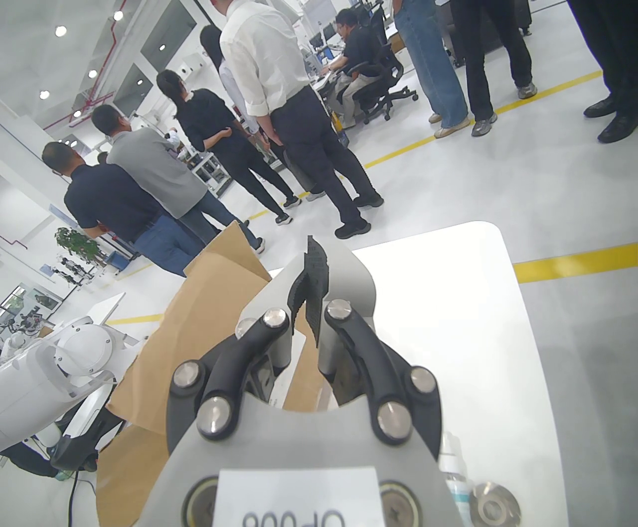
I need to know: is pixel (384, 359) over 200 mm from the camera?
no
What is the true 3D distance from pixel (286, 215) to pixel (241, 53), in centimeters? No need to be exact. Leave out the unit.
165
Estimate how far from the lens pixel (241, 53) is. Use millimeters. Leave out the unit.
1118
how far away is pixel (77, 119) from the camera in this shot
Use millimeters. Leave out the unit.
5368
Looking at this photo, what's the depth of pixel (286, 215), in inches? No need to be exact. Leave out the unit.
105
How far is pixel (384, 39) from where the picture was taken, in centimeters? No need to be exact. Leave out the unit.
247
